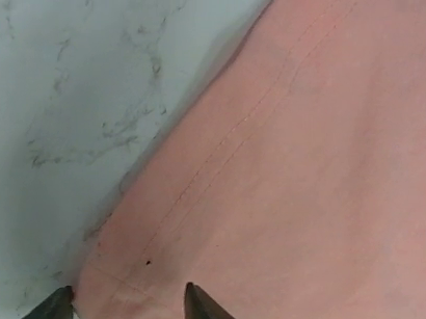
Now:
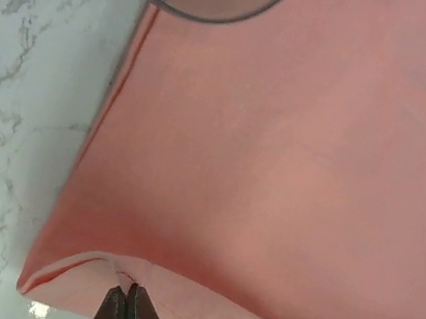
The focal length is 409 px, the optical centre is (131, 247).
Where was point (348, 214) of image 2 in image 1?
out of view
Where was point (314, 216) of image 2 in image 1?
out of view
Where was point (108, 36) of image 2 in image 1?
out of view
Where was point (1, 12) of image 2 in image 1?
out of view
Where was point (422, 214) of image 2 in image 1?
out of view
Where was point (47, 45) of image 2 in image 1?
out of view
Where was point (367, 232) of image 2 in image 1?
out of view
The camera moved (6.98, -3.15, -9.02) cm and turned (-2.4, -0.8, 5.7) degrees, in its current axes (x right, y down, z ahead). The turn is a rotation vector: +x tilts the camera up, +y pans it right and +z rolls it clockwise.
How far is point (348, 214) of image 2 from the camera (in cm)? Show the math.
In image 1: out of view, so can't triangulate
Estimated depth ≈ 29.9 cm
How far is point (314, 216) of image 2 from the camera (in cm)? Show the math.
In image 1: out of view, so can't triangulate
Estimated depth ≈ 29.0 cm
